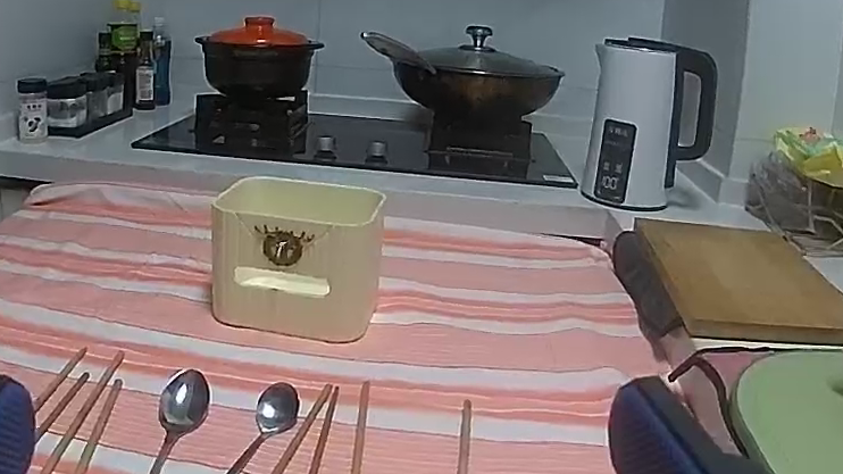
Moving sideways at a steady speed, the cream rectangular plastic utensil holder at (295, 249) would exit the picture slowest by heading which way, left or right? Answer: right
Suppose a half-photo thumbnail must include the cream rectangular plastic utensil holder at (295, 249). Which half, left or right, should it show? Answer: left
